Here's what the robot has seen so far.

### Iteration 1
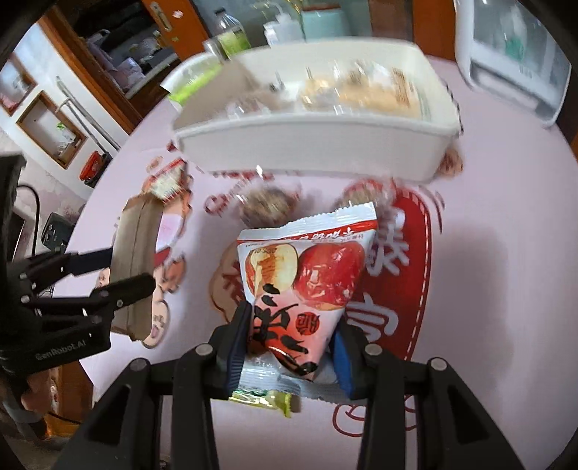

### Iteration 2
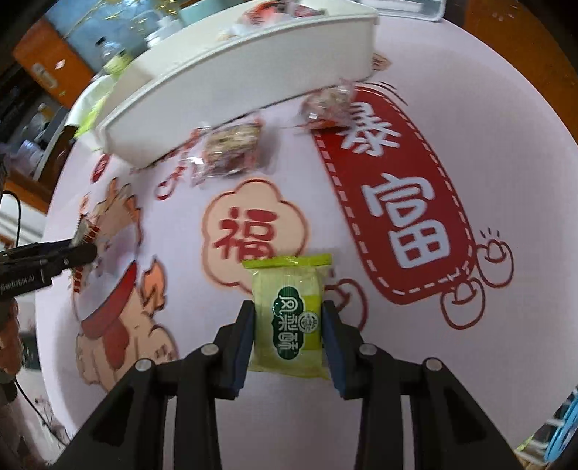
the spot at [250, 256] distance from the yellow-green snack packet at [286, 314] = 6.0 cm
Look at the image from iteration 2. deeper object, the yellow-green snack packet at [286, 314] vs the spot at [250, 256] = the spot at [250, 256]
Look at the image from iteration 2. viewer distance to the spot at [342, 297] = 13.1 cm
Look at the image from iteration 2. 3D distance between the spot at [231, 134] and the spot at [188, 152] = 7.8 cm
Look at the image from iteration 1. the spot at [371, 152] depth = 18.3 cm
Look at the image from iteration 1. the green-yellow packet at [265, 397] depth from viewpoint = 14.2 cm
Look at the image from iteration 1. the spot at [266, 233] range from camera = 13.3 cm
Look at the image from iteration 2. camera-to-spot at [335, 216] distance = 14.9 cm
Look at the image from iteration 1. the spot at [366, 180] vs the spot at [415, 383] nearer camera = the spot at [415, 383]
